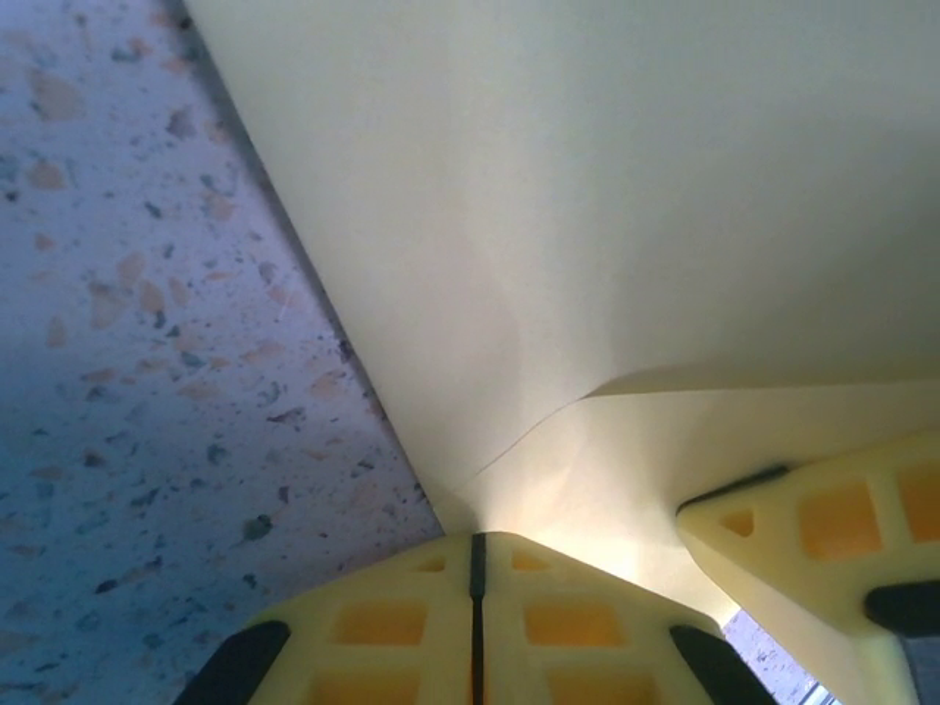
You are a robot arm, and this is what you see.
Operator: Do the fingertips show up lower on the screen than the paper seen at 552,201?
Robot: Yes.
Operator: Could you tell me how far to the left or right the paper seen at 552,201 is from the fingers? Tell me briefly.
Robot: 1.0 cm right, approximately.
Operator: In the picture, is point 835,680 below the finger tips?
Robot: Yes.
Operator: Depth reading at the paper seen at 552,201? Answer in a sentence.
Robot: It's about 7.9 cm away.
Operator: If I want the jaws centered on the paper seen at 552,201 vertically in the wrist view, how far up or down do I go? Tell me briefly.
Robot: About 5.5 cm up.
